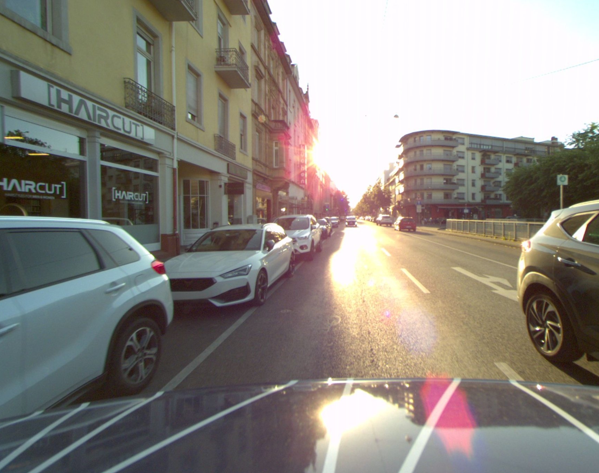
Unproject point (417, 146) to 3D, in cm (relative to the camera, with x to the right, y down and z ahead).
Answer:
(2359, -1771, 5850)

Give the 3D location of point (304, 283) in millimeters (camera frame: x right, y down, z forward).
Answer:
(212, 1196, 8257)

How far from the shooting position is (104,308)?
9.51 feet

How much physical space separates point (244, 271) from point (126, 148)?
272 inches

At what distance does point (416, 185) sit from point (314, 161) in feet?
68.8

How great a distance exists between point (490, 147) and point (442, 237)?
52638mm

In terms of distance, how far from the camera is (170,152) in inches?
469

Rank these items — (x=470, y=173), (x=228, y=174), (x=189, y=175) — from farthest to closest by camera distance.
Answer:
(x=470, y=173) > (x=228, y=174) > (x=189, y=175)

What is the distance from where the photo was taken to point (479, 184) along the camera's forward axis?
60392mm

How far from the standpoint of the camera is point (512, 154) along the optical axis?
62370mm

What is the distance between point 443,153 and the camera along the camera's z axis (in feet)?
189

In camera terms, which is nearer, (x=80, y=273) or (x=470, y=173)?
(x=80, y=273)

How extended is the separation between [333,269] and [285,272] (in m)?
2.79

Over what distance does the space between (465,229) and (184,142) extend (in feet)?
66.9

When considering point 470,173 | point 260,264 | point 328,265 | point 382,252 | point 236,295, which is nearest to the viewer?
point 236,295

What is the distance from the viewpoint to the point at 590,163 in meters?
22.3

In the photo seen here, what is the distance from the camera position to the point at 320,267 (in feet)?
35.3

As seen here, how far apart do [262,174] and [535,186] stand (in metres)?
25.9

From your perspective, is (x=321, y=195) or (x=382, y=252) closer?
(x=382, y=252)

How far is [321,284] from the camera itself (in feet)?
26.2

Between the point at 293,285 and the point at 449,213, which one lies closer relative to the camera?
the point at 293,285

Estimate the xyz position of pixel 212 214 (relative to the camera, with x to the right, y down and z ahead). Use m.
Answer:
(-4.08, -1.10, 16.45)

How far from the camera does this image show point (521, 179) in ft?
96.6
